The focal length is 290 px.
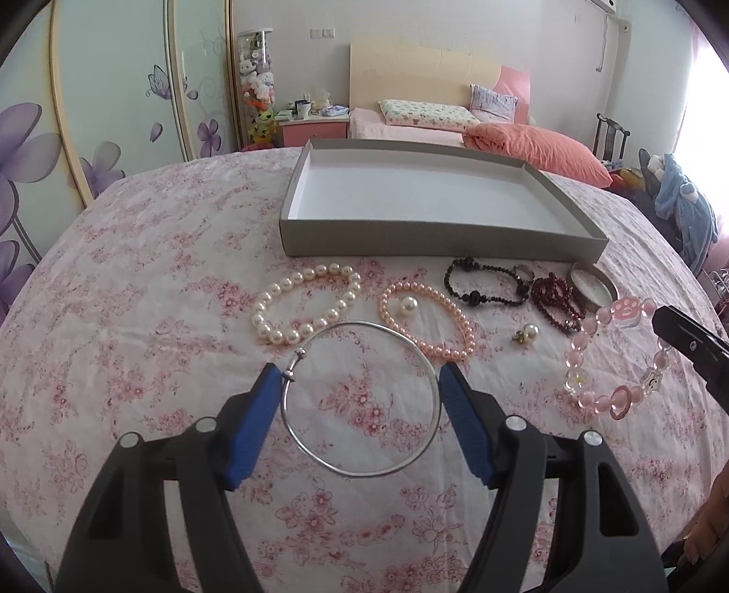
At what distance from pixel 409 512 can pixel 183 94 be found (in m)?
1.732

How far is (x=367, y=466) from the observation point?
12.3 centimetres

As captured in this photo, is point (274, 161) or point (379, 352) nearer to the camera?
point (379, 352)

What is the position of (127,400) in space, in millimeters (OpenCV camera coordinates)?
(-152, 67, 127)

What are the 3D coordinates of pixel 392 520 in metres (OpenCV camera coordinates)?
(0.013, 0.105, 0.103)

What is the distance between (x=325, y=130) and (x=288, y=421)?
1971 mm

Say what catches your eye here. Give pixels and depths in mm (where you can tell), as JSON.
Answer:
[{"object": "bedspread", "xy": [130, 319], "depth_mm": 170}, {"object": "silver bangle", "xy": [361, 401]}]

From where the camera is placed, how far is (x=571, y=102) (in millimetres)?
1707

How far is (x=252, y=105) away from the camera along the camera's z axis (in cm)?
162.2

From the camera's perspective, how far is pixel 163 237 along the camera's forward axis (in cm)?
24.2

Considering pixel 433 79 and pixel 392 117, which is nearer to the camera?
pixel 392 117

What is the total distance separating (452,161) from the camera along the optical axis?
1.186 feet

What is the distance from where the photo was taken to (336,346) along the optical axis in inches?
6.67

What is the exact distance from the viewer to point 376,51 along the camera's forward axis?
58.74 inches

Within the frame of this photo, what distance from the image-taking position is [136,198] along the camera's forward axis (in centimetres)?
31.4

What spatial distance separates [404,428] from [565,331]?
5.87 inches

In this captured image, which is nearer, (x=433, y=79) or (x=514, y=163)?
(x=514, y=163)

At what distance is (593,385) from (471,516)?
0.129m
